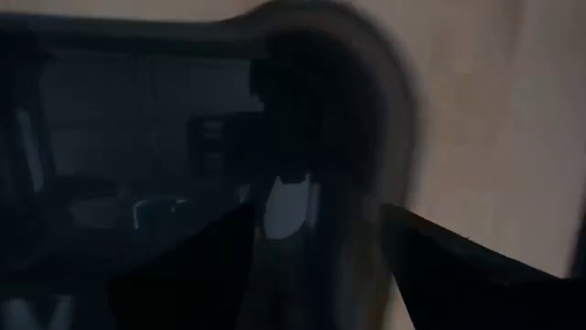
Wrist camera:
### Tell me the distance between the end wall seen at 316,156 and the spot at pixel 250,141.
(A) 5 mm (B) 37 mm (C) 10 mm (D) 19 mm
B

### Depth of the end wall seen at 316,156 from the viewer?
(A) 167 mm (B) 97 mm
A

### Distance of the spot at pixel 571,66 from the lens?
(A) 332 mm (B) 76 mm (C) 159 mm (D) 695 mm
C

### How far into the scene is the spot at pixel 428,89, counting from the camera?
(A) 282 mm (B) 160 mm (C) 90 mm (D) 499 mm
B

